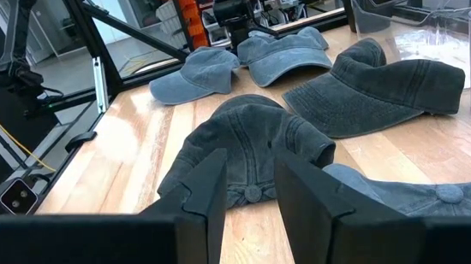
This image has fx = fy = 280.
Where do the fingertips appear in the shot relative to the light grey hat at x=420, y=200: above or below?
above
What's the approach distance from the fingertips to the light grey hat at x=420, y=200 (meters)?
0.092
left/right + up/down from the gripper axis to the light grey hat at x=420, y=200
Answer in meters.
0.156 right / 0.093 down
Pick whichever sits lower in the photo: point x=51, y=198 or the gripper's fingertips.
point x=51, y=198
